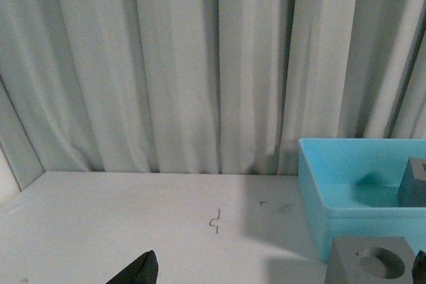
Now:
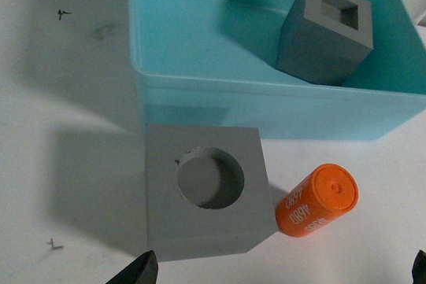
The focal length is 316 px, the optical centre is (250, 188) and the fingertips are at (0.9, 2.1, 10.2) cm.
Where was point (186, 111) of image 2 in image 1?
[351, 235]
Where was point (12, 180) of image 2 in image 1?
out of view
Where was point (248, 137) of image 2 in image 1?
[399, 241]
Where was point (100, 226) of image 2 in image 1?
out of view
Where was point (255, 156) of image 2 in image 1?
[407, 251]
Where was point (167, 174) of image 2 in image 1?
[353, 260]
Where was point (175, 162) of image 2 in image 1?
[355, 254]
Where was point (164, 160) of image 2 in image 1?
[349, 252]
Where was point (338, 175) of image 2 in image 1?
out of view
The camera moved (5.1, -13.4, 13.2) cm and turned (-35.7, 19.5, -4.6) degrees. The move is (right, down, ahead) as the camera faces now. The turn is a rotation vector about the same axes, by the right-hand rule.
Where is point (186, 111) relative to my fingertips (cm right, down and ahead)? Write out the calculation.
Match in image 1: (351, 235)
Lens distortion: small
Corrected for the turn = (351, 235) rotated by (35.7, -19.5, 4.6) degrees = (246, 31)
Shift in y = 31 - 111 = -80 px
Pixels from centre = 31 - 188 = -157 px
Depth = (focal length * move down - pixels from centre * move ahead) / shift = (316 * (-13.4) - (-157) * 13.2) / (-80) = (-4234.4 - (-2072.4)) / (-80) = -2162 / (-80) = 27.0 cm
Right of the camera = (x - centre x) * depth / focal length = (186 - 250) * 27.0 / 316 = -5.5 cm
Down from the camera = (y - centre y) * depth / focal length = (111 - 188) * 27.0 / 316 = -6.6 cm
From the fingertips = (right, down, depth) - fingertips = (-5.5, -6.6, 27.0) - (0.9, 2.1, 10.2) = (-6.4, -8.7, 16.8) cm
Between the fingers? no
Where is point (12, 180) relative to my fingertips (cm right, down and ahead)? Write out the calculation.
Match in image 1: out of view, so can't triangulate
Depth by eye ~ 26.2 cm
Right of the camera ~ -19.9 cm
Down from the camera ~ -0.7 cm
From the fingertips = (right, down, depth) - fingertips = (-19.9, -0.7, 26.2) - (0.9, 2.1, 10.2) = (-20.8, -2.8, 16.0) cm
Between the fingers? no
